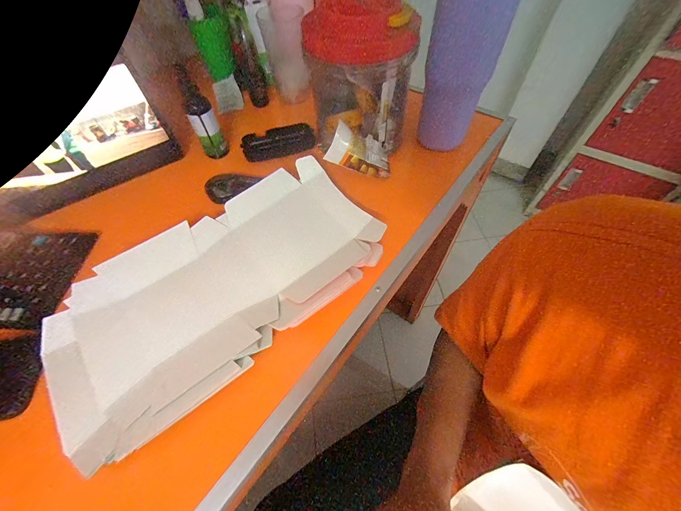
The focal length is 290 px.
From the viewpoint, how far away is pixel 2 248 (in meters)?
0.35

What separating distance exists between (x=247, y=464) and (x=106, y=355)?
17.1 cm

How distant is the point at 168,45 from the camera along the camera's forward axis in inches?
20.49

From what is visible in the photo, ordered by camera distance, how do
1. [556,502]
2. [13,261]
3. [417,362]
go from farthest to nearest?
1. [417,362]
2. [13,261]
3. [556,502]

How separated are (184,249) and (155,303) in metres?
0.07

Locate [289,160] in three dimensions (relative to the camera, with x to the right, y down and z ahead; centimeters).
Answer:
(-7.8, -14.5, 44.0)

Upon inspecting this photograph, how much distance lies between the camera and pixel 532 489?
0.29m

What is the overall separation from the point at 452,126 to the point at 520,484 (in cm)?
55.1

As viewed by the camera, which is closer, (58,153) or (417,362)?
(58,153)

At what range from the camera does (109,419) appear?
0.25 meters

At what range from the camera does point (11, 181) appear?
364 mm

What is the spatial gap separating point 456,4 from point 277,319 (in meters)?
0.41

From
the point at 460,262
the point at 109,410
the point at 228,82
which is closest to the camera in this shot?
the point at 109,410

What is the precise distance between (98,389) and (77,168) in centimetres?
31.0

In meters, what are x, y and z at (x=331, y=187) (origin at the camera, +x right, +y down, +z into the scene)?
(-0.012, -0.088, 0.371)

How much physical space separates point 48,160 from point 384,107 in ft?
1.45

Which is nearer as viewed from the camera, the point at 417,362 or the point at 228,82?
the point at 228,82

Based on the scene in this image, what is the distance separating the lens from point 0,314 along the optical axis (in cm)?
30.2

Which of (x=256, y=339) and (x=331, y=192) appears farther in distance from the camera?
(x=331, y=192)

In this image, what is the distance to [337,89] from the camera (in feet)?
1.23

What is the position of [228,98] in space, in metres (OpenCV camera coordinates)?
(-0.217, -0.304, 0.553)

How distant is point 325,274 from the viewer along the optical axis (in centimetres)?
32.1

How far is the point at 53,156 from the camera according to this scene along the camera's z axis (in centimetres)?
37.5
